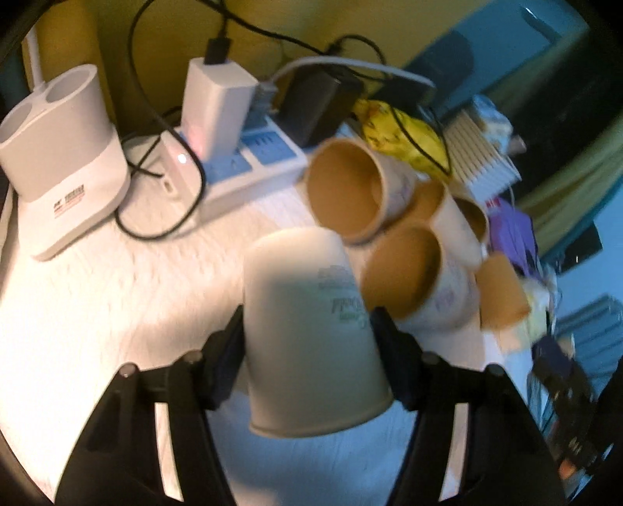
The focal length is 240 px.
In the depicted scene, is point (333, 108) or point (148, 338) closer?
point (148, 338)

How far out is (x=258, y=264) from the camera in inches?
3.54

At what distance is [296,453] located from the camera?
0.346 ft

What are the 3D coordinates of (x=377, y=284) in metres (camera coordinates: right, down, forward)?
(0.050, 0.023, 0.168)

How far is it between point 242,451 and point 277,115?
0.238m

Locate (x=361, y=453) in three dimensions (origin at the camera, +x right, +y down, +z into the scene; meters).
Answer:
(0.036, 0.139, 0.119)

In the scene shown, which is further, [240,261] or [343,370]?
[240,261]

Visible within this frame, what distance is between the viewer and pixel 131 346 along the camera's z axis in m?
0.095

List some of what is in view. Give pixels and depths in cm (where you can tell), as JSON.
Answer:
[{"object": "white holder", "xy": [62, 155]}, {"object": "white paper cup", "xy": [307, 331], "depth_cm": 7.9}]

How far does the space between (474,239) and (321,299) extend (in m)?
0.178

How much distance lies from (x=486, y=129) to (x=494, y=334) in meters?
0.263

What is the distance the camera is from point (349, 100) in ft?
0.496

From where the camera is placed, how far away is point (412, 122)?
220mm

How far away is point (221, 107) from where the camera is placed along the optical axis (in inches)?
4.06

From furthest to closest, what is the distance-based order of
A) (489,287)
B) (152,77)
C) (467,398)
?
(489,287)
(152,77)
(467,398)

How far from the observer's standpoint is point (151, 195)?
135 millimetres

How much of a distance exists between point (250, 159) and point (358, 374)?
144 mm

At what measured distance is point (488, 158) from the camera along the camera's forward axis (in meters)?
0.212
